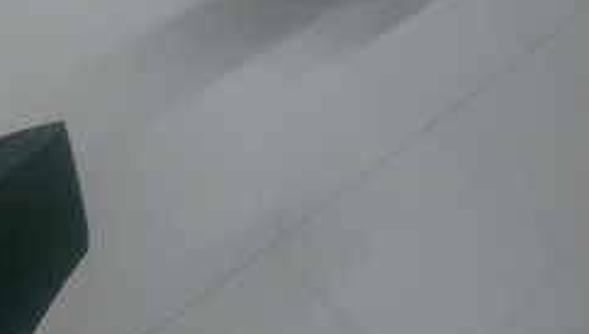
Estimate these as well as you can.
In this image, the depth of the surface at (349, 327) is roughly 21.1 centimeters.
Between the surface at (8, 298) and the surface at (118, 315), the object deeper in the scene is the surface at (118, 315).
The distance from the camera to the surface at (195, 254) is 22.2 centimeters.
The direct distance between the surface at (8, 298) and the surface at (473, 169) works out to 23.3 centimeters.
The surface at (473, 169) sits 26.3 centimeters from the camera.
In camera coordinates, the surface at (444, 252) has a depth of 23.5 centimeters.
